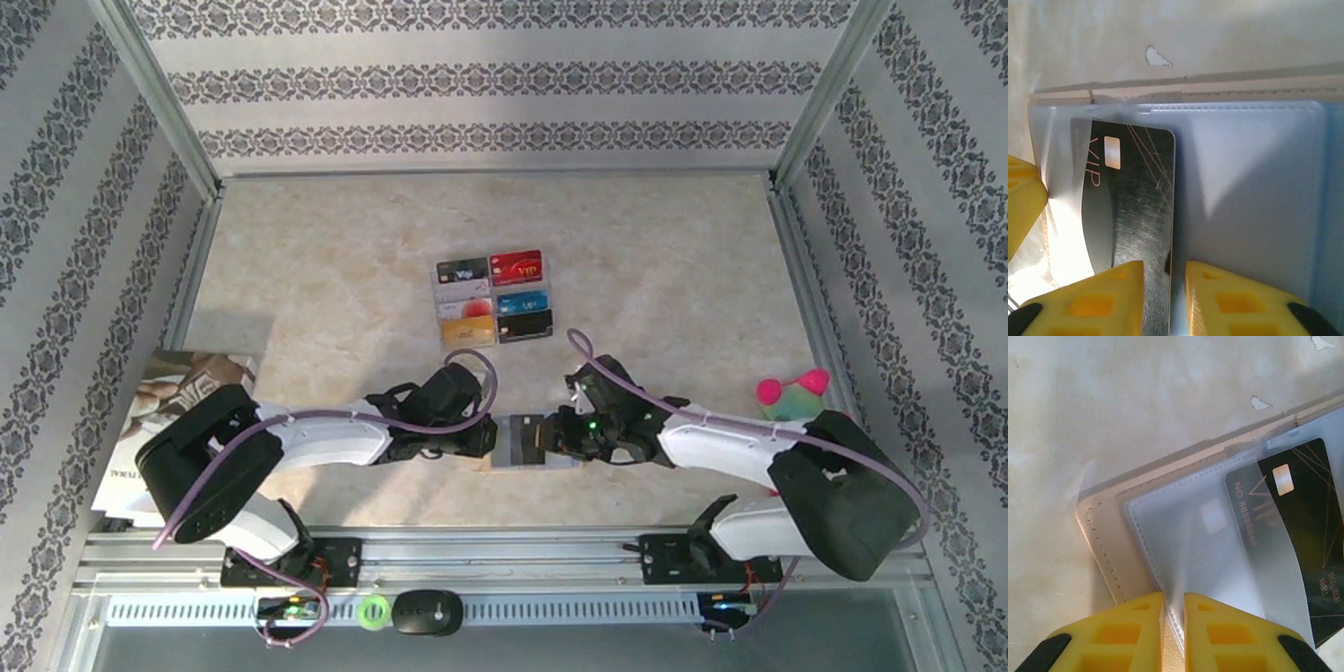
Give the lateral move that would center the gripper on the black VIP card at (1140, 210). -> 10 millimetres to the left
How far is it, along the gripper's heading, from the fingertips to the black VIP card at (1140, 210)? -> roughly 18 millimetres
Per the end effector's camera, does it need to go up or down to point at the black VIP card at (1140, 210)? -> up
